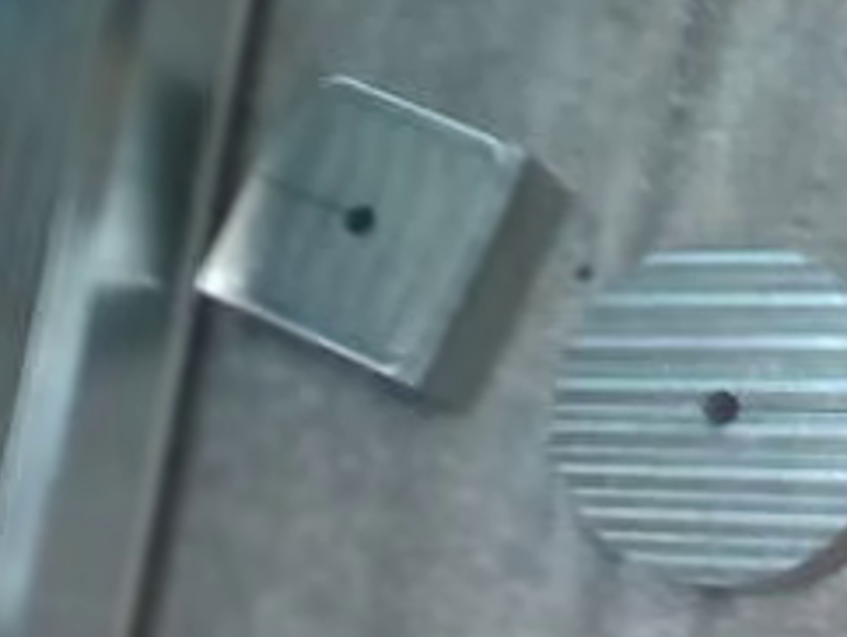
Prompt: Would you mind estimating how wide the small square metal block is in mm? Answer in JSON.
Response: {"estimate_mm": 46}

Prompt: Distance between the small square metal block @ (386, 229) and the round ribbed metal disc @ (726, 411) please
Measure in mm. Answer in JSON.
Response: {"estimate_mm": 59}

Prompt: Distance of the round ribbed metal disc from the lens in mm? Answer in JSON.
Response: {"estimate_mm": 298}

